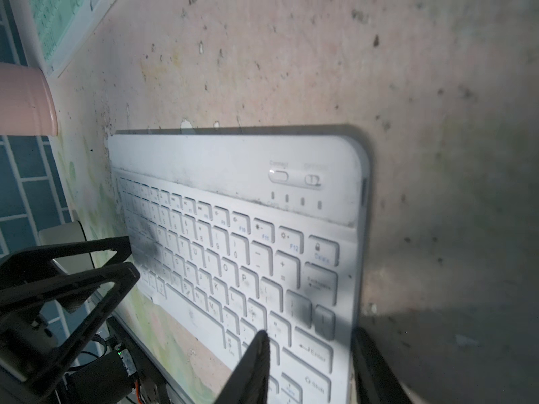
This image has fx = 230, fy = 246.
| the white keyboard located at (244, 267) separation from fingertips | 48 millimeters |
